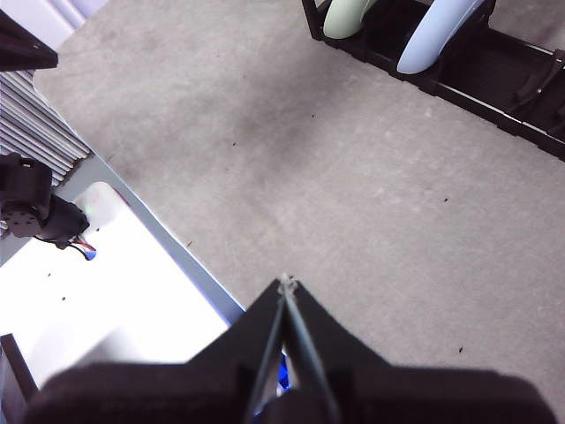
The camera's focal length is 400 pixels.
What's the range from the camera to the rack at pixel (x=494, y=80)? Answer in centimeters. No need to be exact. 50 centimeters.
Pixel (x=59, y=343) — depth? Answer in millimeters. 525 millimeters.
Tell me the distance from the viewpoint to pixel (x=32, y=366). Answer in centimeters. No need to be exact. 52 centimeters.
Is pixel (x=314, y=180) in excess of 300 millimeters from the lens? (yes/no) Yes.
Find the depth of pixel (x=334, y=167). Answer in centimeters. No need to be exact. 52 centimeters.
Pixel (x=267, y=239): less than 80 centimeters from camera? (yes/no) Yes.
